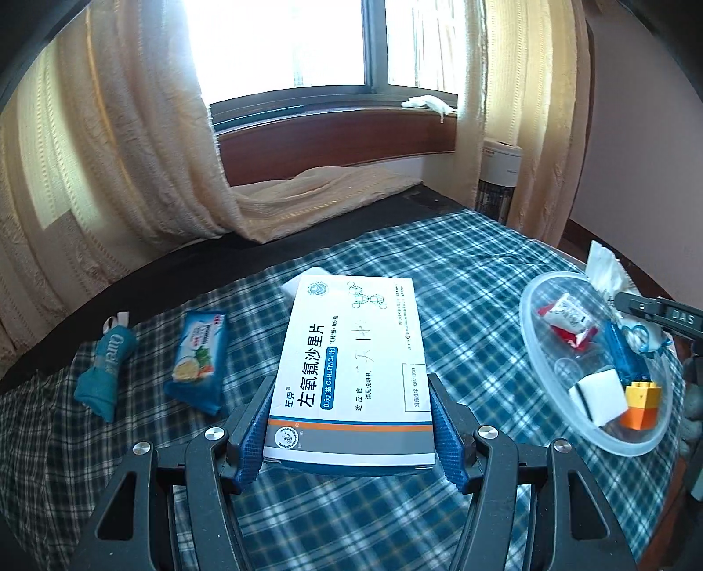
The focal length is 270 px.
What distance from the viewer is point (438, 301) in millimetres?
273

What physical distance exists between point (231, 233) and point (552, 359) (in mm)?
457

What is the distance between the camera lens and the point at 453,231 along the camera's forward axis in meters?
0.379

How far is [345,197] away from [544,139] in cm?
75.9

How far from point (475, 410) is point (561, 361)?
0.379 feet

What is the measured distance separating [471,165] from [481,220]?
7.88 inches

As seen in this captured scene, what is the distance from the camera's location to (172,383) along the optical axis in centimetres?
18.6

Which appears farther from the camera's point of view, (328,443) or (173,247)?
(173,247)

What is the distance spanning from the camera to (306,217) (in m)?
0.392

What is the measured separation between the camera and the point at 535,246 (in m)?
0.350

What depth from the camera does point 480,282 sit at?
0.290m

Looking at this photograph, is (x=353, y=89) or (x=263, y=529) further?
(x=353, y=89)

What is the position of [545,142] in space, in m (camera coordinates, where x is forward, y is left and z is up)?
(0.626, -0.660, 0.572)

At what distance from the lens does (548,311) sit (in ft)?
0.749

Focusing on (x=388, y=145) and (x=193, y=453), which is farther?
(x=388, y=145)

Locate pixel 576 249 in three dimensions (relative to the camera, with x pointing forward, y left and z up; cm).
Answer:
(172.0, -192.9, 51.8)

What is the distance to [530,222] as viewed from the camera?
2.920 feet
